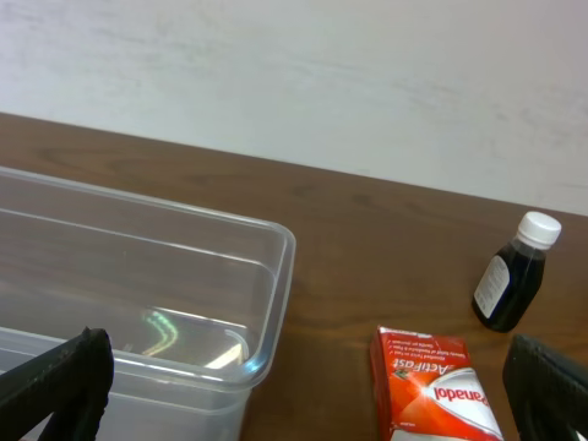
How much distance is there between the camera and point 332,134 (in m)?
0.585

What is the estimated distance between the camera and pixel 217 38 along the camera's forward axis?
20.83 inches

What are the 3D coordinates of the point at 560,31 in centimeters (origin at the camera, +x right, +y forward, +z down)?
(34.6, 49.8, -24.6)

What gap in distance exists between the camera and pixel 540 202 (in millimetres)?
620

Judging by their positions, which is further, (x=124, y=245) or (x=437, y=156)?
(x=437, y=156)

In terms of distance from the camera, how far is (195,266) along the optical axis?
0.298m

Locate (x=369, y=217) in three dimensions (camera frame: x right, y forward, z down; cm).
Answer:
(9.8, 51.0, -0.4)

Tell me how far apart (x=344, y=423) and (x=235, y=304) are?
116mm

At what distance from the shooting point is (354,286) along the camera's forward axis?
1.268ft

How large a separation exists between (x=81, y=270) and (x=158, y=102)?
1.091 ft

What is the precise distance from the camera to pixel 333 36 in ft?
1.703

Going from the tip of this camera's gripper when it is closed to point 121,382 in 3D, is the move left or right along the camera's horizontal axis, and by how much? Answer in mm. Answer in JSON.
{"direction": "left", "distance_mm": 83}

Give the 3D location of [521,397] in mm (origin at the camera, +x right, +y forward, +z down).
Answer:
(51, 86, 40)

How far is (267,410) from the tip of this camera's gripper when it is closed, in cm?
19.2

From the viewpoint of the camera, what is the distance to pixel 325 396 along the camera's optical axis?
0.278 metres

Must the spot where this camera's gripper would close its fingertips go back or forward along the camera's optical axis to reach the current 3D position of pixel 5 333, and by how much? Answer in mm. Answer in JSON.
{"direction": "forward", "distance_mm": 75}

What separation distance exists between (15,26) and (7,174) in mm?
391

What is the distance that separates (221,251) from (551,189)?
0.565m

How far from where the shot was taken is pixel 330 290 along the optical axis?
37.5 cm

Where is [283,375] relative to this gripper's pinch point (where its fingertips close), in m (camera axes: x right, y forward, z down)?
(-0.010, 0.193, 0.078)

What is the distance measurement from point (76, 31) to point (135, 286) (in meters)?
0.405

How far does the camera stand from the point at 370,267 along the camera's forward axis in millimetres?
416

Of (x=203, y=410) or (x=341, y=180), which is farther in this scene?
(x=341, y=180)

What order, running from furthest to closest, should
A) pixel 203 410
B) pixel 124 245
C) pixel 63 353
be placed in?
pixel 124 245 > pixel 203 410 > pixel 63 353

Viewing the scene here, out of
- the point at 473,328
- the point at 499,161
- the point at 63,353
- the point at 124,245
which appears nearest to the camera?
the point at 63,353

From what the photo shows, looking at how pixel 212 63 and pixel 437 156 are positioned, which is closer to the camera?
pixel 212 63

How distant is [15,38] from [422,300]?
2.028 feet
